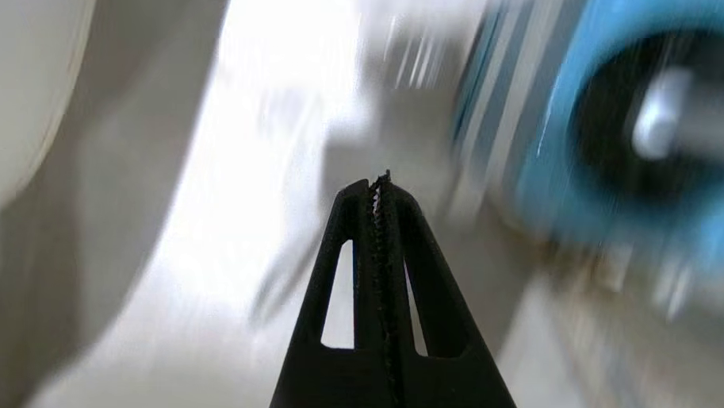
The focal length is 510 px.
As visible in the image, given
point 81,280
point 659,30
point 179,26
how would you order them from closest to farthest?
point 659,30, point 179,26, point 81,280

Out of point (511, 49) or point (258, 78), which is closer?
point (511, 49)

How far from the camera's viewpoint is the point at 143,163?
0.349 metres

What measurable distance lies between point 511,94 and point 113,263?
30.7cm

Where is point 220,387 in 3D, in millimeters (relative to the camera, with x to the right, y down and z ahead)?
(-119, 154, 416)

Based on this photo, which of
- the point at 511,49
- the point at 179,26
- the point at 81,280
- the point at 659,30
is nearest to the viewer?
the point at 659,30

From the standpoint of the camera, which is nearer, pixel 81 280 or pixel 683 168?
pixel 683 168

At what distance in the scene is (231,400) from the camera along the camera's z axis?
1.377 ft

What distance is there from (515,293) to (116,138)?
0.309m

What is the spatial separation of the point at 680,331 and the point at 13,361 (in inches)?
19.99

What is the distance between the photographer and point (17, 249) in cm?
37.1

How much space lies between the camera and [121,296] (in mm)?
386

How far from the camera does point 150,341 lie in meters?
0.401

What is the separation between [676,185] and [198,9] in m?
0.272

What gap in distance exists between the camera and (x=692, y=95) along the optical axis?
0.613 feet

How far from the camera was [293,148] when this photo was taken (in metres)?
0.349

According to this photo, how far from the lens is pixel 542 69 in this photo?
0.658 feet

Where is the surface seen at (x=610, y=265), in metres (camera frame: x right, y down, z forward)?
(0.147, 0.037, 0.316)

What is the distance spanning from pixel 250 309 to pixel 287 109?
0.520ft

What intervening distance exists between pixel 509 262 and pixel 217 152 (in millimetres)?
224

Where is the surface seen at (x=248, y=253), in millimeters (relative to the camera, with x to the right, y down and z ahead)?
(-86, 37, 375)

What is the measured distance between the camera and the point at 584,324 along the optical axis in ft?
1.325

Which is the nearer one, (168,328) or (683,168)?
(683,168)
